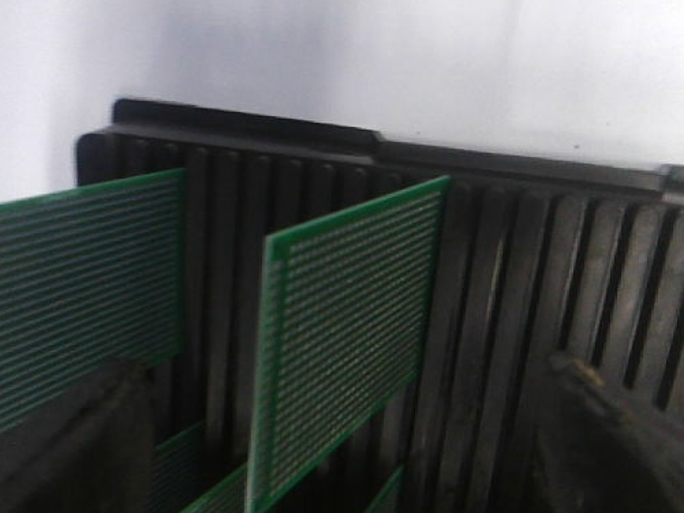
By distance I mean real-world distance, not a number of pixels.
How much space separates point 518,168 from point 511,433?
0.077 metres

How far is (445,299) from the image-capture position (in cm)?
18.8

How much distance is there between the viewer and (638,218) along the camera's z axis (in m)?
0.172

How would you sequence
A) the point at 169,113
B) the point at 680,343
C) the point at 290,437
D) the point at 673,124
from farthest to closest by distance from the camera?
the point at 169,113, the point at 673,124, the point at 680,343, the point at 290,437

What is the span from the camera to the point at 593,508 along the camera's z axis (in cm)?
9.4

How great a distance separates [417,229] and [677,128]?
0.289ft

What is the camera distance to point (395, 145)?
0.685 ft

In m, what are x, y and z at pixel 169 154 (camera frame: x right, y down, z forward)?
(-0.050, -0.030, 0.194)

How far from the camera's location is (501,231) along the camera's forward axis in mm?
180

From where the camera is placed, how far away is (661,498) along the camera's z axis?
0.079 metres

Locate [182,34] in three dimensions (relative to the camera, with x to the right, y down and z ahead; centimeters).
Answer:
(-5.3, -7.4, 22.3)

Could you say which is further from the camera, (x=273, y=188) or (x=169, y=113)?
(x=169, y=113)

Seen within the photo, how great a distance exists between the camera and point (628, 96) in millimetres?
199

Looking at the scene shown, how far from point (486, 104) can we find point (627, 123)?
0.135 ft

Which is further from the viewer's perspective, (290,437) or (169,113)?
(169,113)

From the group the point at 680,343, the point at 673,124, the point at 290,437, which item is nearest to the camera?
the point at 290,437

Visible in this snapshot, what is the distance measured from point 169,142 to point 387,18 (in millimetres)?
78

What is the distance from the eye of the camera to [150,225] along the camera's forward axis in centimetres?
18.8

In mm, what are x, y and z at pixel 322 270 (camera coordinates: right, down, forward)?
(-4, 3, 136)

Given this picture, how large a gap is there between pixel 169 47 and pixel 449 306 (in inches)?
5.01

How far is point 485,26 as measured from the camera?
0.667ft

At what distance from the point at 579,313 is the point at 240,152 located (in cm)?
10.4

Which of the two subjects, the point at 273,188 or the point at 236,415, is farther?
the point at 236,415
